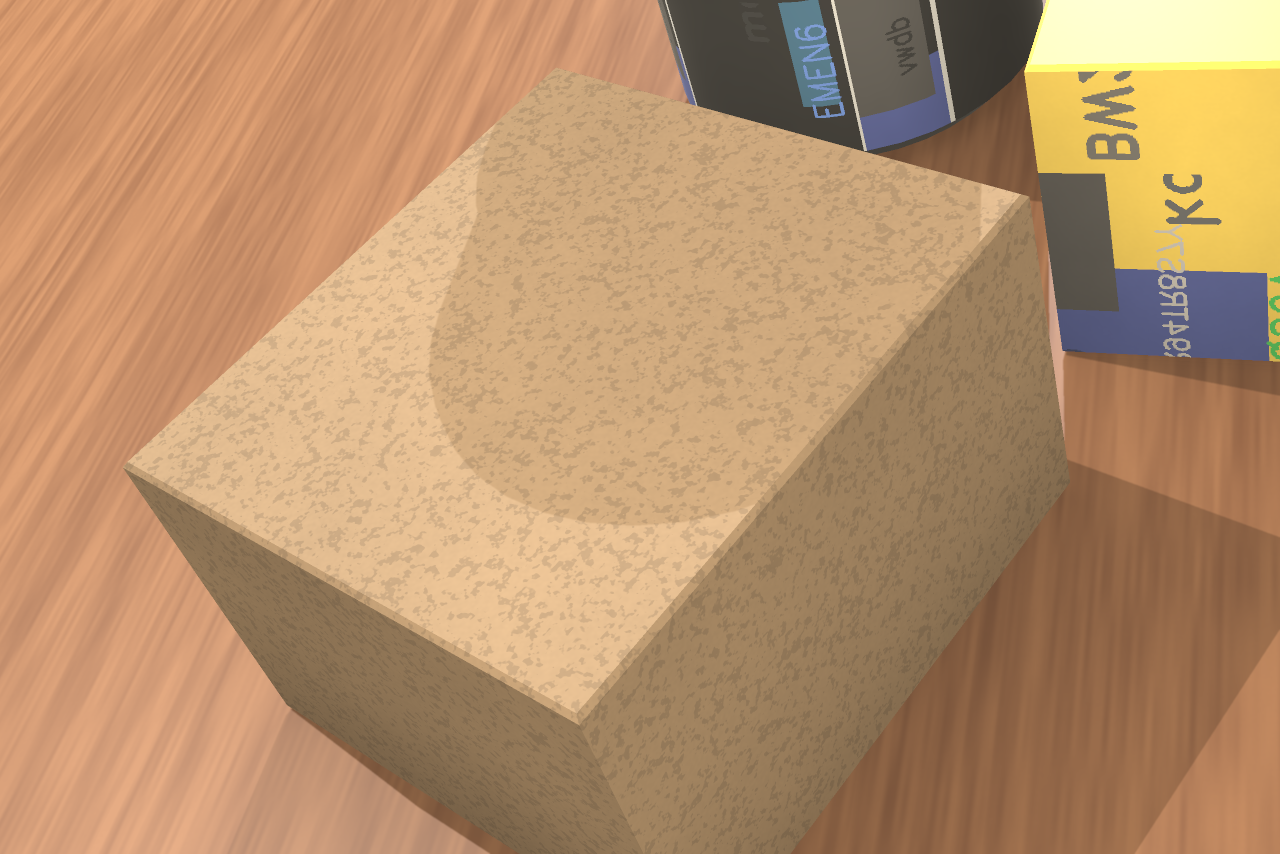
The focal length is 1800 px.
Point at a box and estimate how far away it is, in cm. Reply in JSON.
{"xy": [630, 470], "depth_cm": 23.5}
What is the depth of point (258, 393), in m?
0.266
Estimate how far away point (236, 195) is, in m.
0.419
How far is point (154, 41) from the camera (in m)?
0.480
